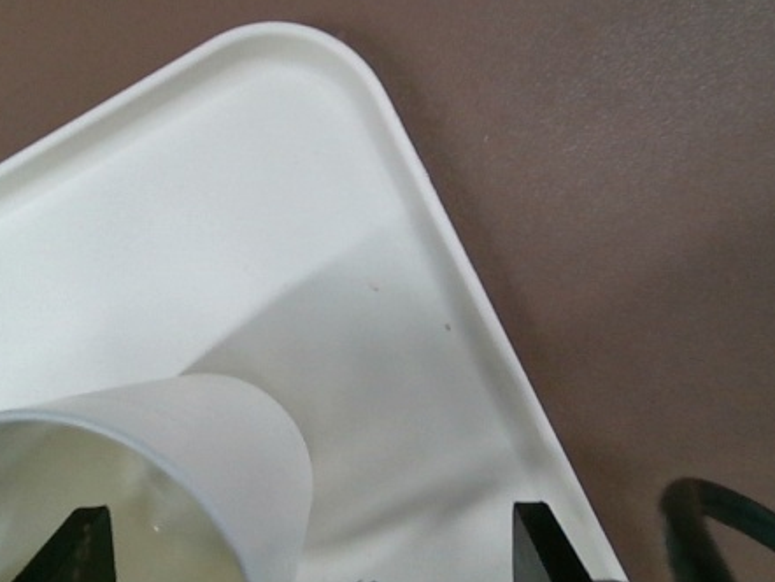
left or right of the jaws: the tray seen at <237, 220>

Left for the tray seen at <237, 220>.

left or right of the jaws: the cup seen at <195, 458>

Left for the cup seen at <195, 458>.

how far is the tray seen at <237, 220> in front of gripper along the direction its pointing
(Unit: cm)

Approx. 3.2 cm.

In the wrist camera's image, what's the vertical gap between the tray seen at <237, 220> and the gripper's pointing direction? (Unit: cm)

7.0 cm up in the wrist view.

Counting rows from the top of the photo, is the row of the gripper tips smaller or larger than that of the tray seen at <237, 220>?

The row number is larger for the gripper tips.

